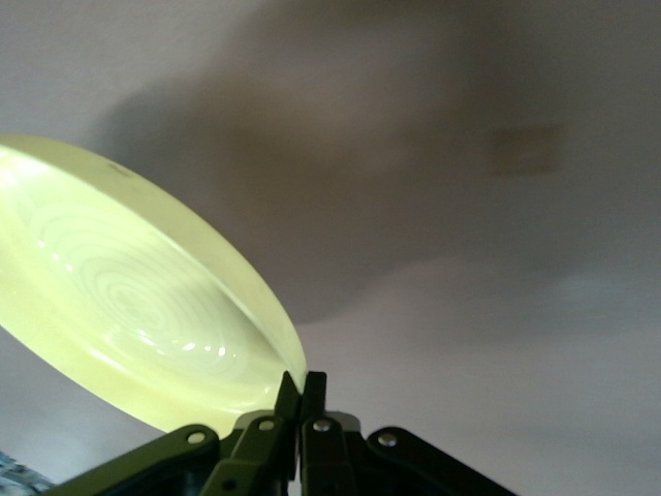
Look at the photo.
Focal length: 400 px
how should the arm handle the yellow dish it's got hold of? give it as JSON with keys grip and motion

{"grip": "firm pinch on the rim without crushing it", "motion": "move slowly and keep it from swinging or slipping"}

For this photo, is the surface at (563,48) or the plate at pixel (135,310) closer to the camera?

The surface at (563,48)

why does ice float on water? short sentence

Ice floats because it is less dense than liquid water.

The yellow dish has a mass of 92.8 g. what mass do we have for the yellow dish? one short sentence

The yellow dish has a mass of 92.8 g.

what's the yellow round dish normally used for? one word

Serving

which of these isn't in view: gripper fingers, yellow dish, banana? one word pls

Banana

